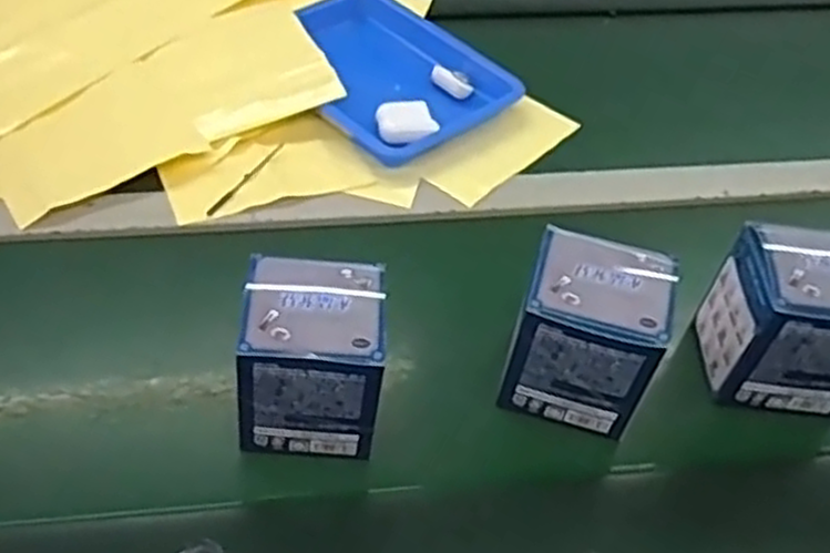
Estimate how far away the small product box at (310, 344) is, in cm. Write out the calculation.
Endpoints: (310, 260), (311, 456)
Physical size ≈ 11.8 cm
Apparent size = √((311 - 310)² + (456 - 260)²) = 196 px
Focal length ≈ 830 px
Depth = focal length × physical size / apparent size = 830 × 11.8 / 196 = 50.0 cm
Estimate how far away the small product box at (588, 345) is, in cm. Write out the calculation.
Endpoints: (621, 243), (568, 426)
Physical size ≈ 12.1 cm
Apparent size = √((621 - 568)² + (426 - 243)²) = 191 px
Depth = focal length × physical size / apparent size = 830 × 12.1 / 191 = 52.6 cm
